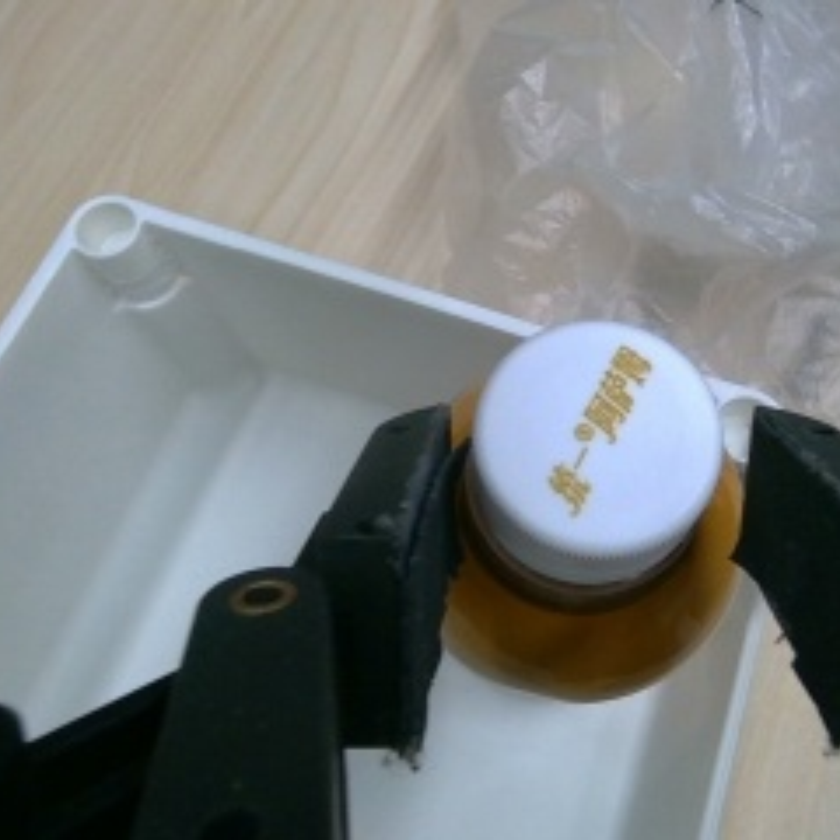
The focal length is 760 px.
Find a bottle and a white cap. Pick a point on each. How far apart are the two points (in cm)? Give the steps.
Bottle: at (600, 495), depth ~ 8.2 cm
White cap: at (593, 449), depth ~ 8.3 cm
Offset across the image ~ 0.5 cm
Depth offset = 8.3 - 8.2 = 0.1 cm
Distance = sqrt(offset across the image**2 + depth offset**2) = sqrt(0.5**2 + 0.1**2) = 0.5 cm
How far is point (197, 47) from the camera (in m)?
0.320
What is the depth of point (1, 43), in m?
0.320
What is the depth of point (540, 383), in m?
0.086
